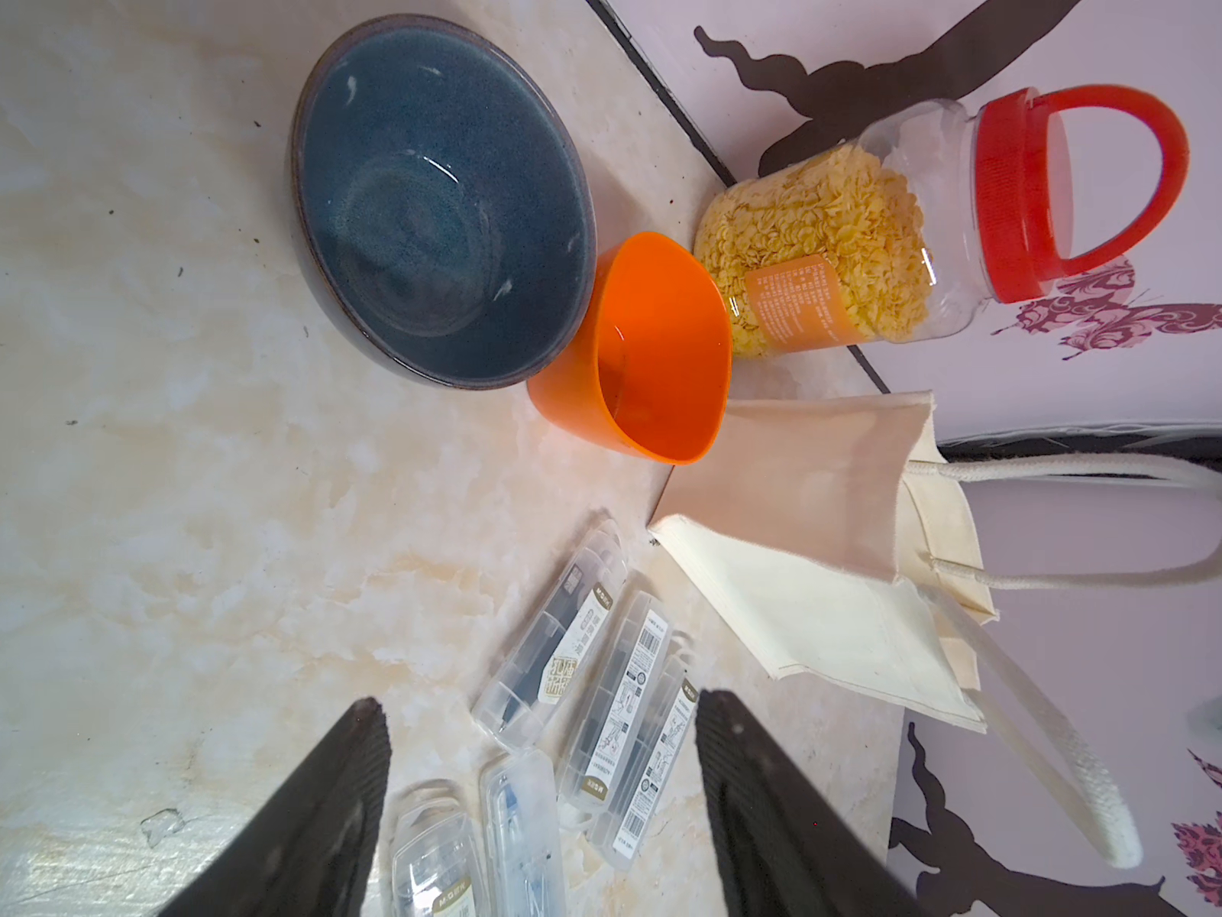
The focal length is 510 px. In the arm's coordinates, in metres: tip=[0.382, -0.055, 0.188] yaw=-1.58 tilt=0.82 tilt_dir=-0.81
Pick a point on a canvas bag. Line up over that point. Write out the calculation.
Canvas bag: pixel (814, 523)
Where the gripper would land: (302, 581)
Gap right in the image ~ 0.252 m
Gap up in the image ~ 0.018 m
Image right, in the arm's axes = (cos(yaw), sin(yaw)) = (cos(-1.58), sin(-1.58)) = (-0.009, -1.000)
Image up, in the arm's axes = (-sin(yaw), cos(yaw)) = (1.000, -0.009)
Move = gap right * image right + gap up * image up = 0.252 * (-0.009, -1.000) + 0.018 * (1.000, -0.009) = (0.016, -0.252) m
New position = tip + move = (0.382, -0.055) + (0.016, -0.252) = (0.398, -0.307) m
Distance to move = sqrt(0.016**2 + (-0.252)**2) = 0.253 m
Lined up before moving (within 0.02 m)? 0.253 >= 0.02, so no
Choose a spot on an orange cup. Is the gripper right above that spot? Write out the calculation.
Orange cup: pixel (635, 387)
Where the gripper would land: (302, 581)
Gap right in the image ~ 0.206 m
Gap up in the image ~ 0.102 m
Image right, in the arm's axes = (cos(yaw), sin(yaw)) = (cos(-1.58), sin(-1.58)) = (-0.009, -1.000)
Image up, in the arm's axes = (-sin(yaw), cos(yaw)) = (1.000, -0.009)
Move = gap right * image right + gap up * image up = 0.206 * (-0.009, -1.000) + 0.102 * (1.000, -0.009) = (0.100, -0.207) m
New position = tip + move = (0.382, -0.055) + (0.100, -0.207) = (0.482, -0.262) m
Distance to move = sqrt(0.100**2 + (-0.207)**2) = 0.230 m
Lined up (within 0.02 m)? 0.230 >= 0.02, so no
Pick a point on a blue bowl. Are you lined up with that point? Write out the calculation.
Blue bowl: pixel (437, 183)
Where the gripper would land: (302, 581)
Gap right in the image ~ 0.054 m
Gap up in the image ~ 0.184 m
Image right, in the arm's axes = (cos(yaw), sin(yaw)) = (cos(-1.58), sin(-1.58)) = (-0.009, -1.000)
Image up, in the arm's axes = (-sin(yaw), cos(yaw)) = (1.000, -0.009)
Move = gap right * image right + gap up * image up = 0.054 * (-0.009, -1.000) + 0.184 * (1.000, -0.009) = (0.184, -0.056) m
New position = tip + move = (0.382, -0.055) + (0.184, -0.056) = (0.566, -0.111) m
Distance to move = sqrt(0.184**2 + (-0.056)**2) = 0.192 m
Lined up (within 0.02 m)? 0.192 >= 0.02, so no
